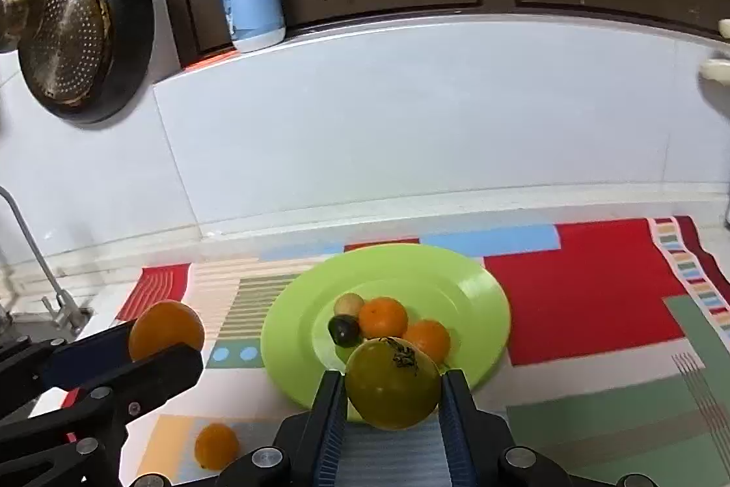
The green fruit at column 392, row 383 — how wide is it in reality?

roughly 2.6 centimetres

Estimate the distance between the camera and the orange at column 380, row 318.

roughly 32.3 centimetres

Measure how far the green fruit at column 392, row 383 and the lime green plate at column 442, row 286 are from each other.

roughly 28.0 centimetres

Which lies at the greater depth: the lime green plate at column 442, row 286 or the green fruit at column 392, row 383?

the lime green plate

